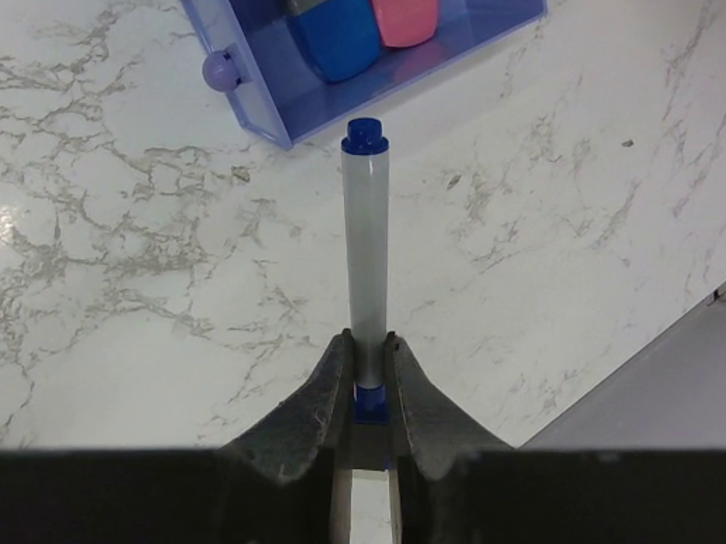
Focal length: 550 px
Relative to the camera, the point at (205, 141) sits at a depth of 0.31 m.
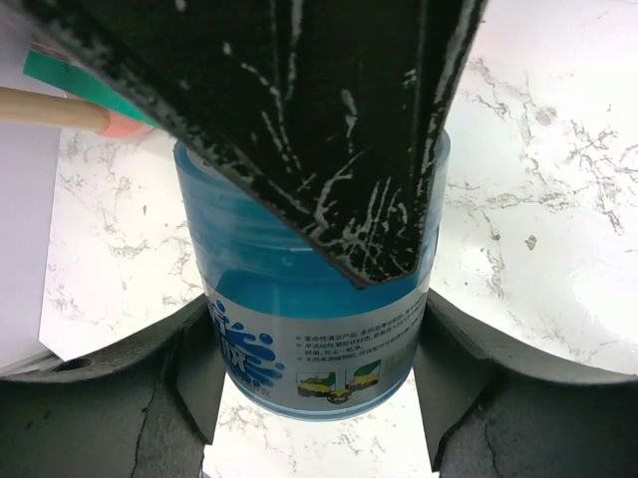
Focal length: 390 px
Relative to the camera, the point at (408, 80) sits at a depth of 0.06 m.
